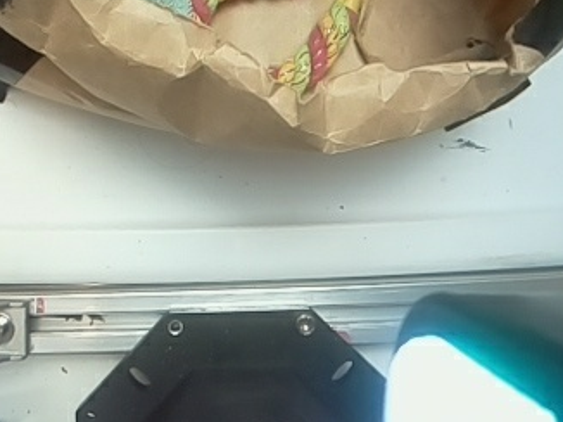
- The surface at (x=282, y=282) to the surface at (x=299, y=113), how far? Roughly is fine.
- Best guess: 12 centimeters.
- i need the depth for the surface at (x=316, y=286)
Roughly is fine.
- Estimated at 29 centimeters.
- How far off is the surface at (x=299, y=113) from whoever took this picture? Roughly is fine.
- 19 centimeters or so.
- Compare the depth of the surface at (x=282, y=282) and the surface at (x=144, y=40). Which is farther?
- The more distant is the surface at (x=282, y=282).
- What distance separates the surface at (x=128, y=319) from the camera? Roughly is fine.
- 27 centimeters or so.
- Say the depth of the surface at (x=290, y=73). Roughly is fine.
- Depth: 27 centimeters.
- camera to the surface at (x=480, y=0) distance pls
Roughly is fine.
- It's about 28 centimeters away.
